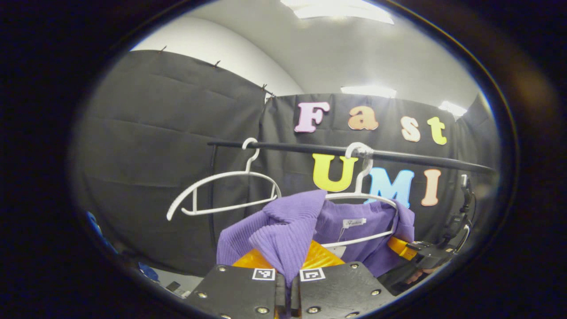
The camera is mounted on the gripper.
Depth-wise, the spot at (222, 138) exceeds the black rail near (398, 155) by 83.9 cm.
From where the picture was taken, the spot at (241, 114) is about 118.7 cm away.
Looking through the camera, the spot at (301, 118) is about 121.4 cm away.
